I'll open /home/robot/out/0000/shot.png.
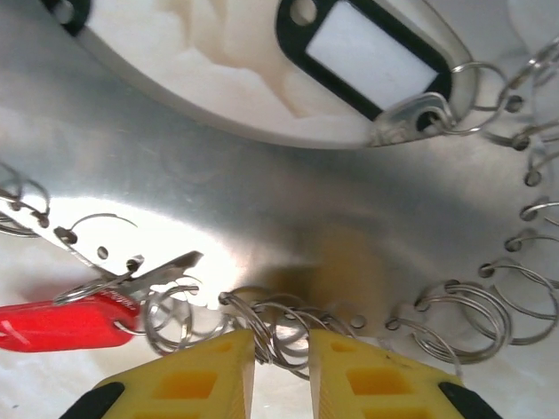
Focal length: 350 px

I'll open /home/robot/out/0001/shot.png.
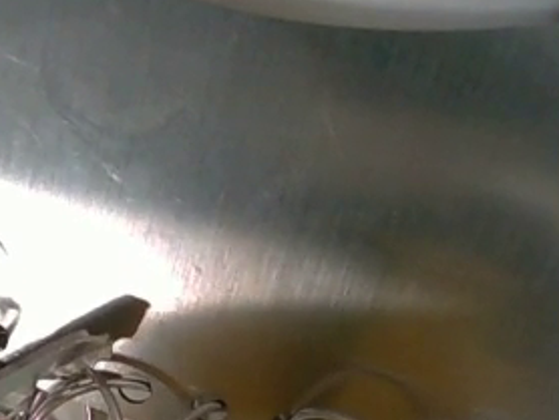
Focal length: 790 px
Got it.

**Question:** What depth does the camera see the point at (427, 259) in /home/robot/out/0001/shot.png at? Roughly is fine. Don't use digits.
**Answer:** nine centimetres

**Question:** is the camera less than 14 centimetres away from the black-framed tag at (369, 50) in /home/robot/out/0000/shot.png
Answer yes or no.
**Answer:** yes

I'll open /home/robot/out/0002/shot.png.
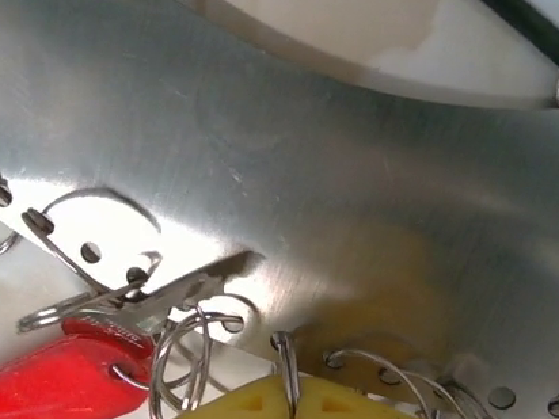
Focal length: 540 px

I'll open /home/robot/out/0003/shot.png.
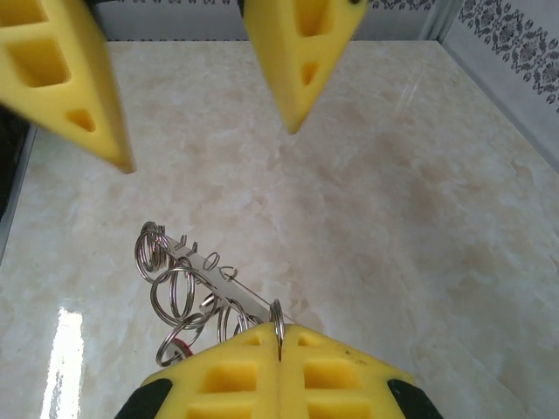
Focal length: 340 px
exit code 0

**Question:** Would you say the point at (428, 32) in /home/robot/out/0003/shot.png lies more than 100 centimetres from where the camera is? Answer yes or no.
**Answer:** no

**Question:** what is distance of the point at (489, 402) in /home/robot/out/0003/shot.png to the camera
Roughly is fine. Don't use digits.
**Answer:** thirty centimetres

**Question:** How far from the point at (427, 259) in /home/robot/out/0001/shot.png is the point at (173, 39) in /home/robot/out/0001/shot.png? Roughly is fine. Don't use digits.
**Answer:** four centimetres

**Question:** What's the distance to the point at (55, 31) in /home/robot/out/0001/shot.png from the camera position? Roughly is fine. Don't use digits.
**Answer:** nine centimetres

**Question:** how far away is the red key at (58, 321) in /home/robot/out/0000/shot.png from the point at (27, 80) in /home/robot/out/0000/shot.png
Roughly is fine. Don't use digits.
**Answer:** seven centimetres

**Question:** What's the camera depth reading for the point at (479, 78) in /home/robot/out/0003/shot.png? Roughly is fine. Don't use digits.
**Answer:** sixty-five centimetres

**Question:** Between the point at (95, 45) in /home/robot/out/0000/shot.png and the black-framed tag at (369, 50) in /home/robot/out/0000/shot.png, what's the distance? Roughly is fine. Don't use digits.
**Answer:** seven centimetres

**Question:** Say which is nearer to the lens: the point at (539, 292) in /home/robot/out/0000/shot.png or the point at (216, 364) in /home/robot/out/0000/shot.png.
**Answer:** the point at (216, 364) in /home/robot/out/0000/shot.png

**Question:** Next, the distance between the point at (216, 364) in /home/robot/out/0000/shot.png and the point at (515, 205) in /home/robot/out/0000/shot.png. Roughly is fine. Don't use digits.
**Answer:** eight centimetres

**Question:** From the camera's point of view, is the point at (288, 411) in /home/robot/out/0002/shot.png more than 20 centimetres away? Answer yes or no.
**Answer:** no

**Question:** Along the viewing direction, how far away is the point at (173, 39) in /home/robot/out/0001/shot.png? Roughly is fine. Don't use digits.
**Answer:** nine centimetres

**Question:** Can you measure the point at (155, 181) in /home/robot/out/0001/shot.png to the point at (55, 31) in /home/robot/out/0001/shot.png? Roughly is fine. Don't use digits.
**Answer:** two centimetres

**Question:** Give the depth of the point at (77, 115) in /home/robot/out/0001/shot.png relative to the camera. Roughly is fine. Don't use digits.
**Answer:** nine centimetres

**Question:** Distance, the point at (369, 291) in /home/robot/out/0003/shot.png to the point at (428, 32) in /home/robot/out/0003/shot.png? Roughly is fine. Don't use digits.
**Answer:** sixty-six centimetres

